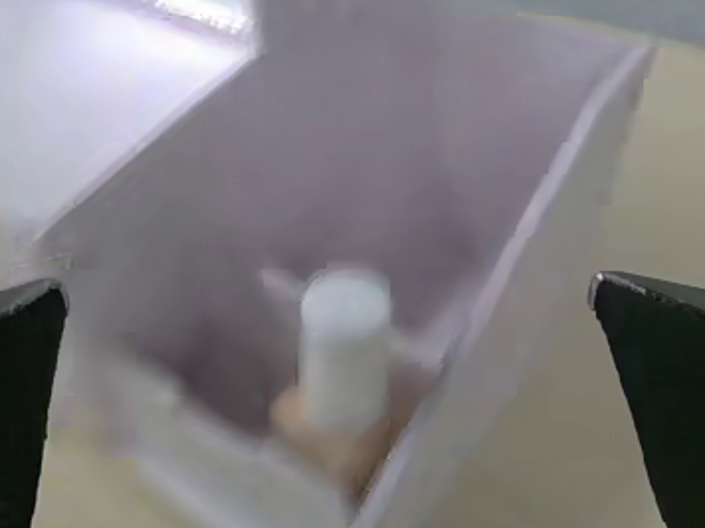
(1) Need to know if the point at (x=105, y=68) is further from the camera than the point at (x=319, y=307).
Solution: Yep
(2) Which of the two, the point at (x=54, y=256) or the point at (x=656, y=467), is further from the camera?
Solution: The point at (x=54, y=256) is the more distant one.
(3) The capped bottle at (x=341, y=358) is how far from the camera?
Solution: Approximately 22.1 cm.
